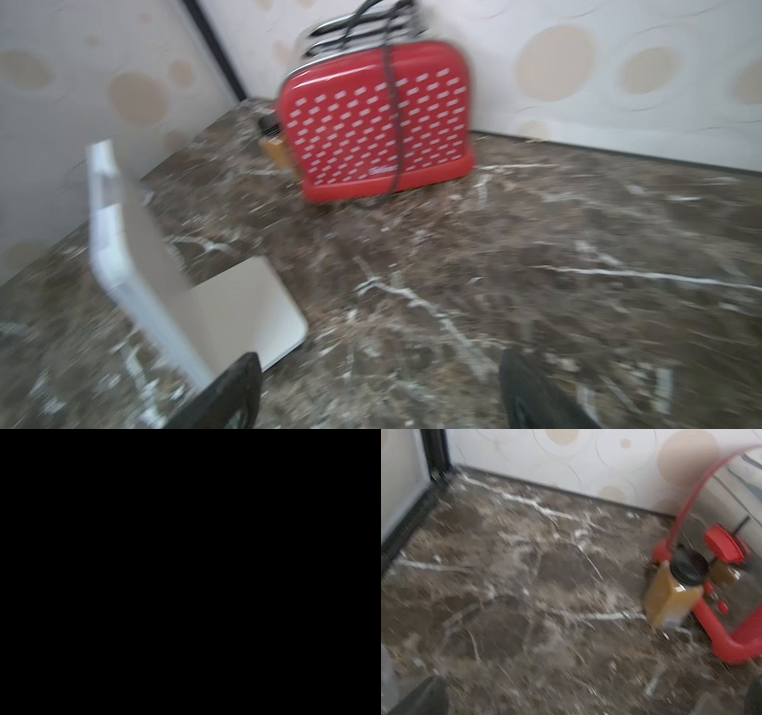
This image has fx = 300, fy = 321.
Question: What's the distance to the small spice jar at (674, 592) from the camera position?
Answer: 34.1 centimeters or so.

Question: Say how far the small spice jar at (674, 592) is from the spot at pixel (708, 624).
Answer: They're about 7.8 centimeters apart.

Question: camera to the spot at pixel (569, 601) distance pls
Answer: Maybe 41.1 centimeters.

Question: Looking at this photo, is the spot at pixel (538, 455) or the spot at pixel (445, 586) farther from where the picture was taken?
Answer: The spot at pixel (538, 455).

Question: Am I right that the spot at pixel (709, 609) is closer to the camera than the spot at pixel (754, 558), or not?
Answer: no

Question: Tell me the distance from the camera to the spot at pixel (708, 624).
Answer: Around 38.0 centimeters.

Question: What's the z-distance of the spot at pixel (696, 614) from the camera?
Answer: The spot at pixel (696, 614) sits about 39.3 centimeters away.

